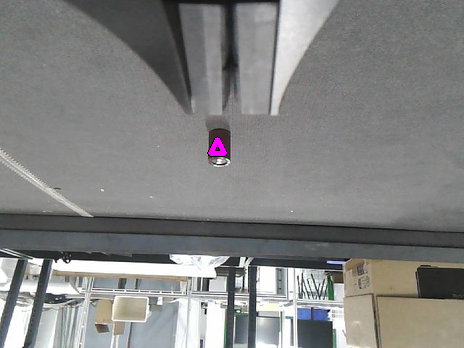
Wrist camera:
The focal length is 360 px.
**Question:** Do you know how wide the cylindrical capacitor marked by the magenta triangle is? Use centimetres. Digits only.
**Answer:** 2.8

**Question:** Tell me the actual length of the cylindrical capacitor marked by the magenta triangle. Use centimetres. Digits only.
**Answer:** 5.0

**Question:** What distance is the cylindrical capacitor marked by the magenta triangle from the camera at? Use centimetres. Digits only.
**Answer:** 45.7

